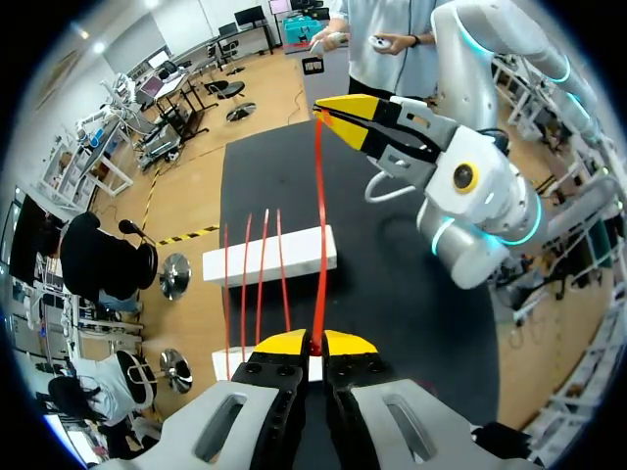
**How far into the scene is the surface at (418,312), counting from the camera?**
42.1 centimeters.

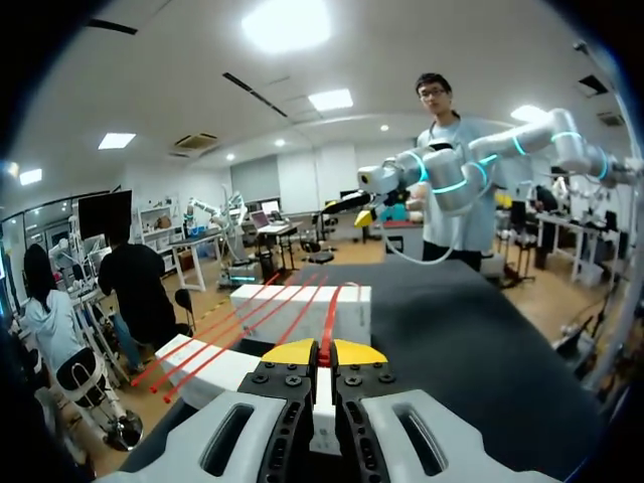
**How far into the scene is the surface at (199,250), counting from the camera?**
486.5 centimeters.

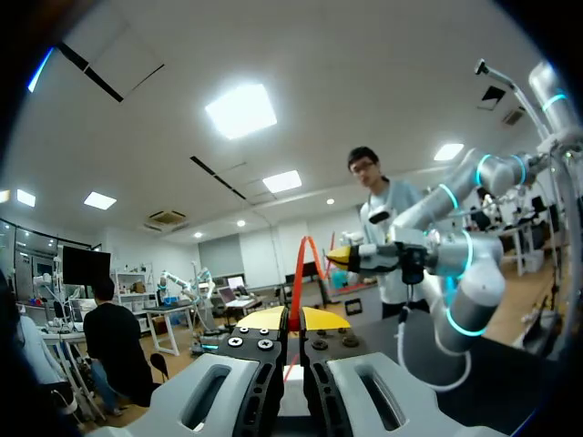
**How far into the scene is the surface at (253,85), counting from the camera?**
133.6 centimeters.

